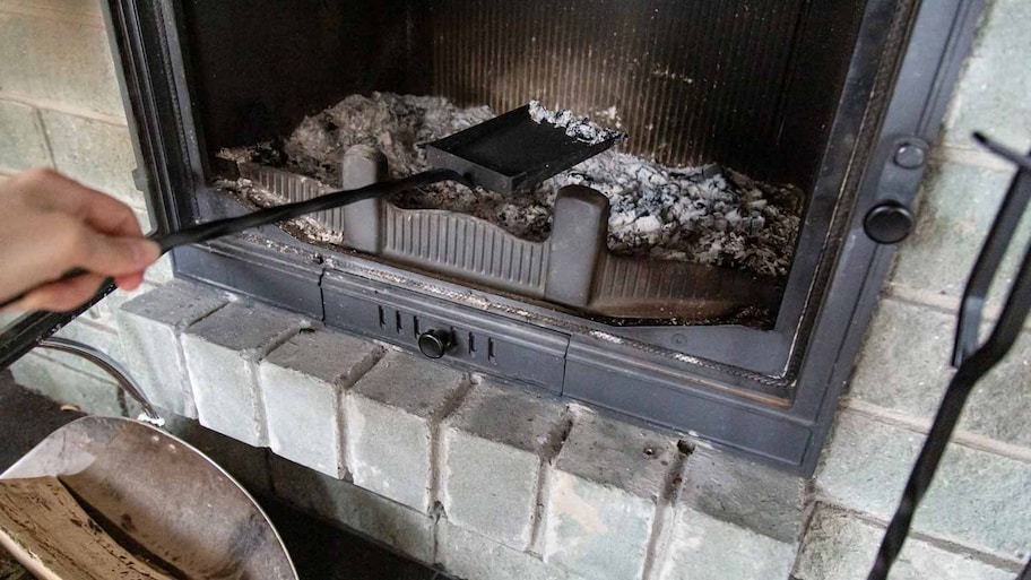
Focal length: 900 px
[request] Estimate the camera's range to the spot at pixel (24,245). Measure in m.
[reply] 0.461 m.
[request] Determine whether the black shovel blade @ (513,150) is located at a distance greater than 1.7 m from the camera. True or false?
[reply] False.
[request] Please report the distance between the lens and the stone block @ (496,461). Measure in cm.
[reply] 68.5 cm.
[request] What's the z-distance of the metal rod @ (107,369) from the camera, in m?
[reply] 0.822 m.
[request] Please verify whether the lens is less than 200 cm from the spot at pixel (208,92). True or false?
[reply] True.
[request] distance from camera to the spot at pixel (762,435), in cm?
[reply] 65.9 cm.
